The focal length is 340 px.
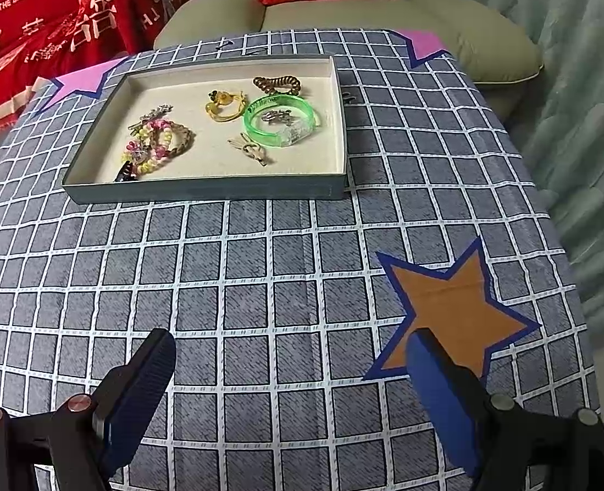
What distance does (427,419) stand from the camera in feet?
0.701

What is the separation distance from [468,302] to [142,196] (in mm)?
315

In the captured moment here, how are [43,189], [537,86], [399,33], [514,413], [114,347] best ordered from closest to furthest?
[514,413], [114,347], [43,189], [399,33], [537,86]

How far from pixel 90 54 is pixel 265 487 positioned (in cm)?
109.5

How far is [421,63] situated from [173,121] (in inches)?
14.41

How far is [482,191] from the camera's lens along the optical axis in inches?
12.56

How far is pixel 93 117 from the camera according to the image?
15.48 inches

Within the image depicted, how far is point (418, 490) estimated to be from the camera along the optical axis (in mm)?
186

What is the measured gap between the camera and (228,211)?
30.5cm

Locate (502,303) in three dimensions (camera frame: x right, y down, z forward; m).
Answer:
(0.176, 0.051, 0.256)

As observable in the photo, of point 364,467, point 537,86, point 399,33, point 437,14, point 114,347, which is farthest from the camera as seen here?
point 437,14

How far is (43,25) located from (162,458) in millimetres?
1752

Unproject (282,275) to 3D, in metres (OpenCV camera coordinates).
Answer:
(-0.015, 0.024, 0.272)

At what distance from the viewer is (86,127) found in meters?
0.385

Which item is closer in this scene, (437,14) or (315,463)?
(315,463)

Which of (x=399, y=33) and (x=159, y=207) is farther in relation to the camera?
(x=399, y=33)

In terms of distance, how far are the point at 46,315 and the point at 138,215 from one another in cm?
13.9

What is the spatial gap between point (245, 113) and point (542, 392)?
1.324 feet

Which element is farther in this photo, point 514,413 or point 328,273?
point 328,273

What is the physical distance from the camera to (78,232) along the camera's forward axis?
0.297m

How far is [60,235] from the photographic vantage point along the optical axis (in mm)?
297

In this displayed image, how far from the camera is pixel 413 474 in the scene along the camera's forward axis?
19.3 cm

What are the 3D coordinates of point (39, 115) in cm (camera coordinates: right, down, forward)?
(-44.3, -22.2, 41.6)
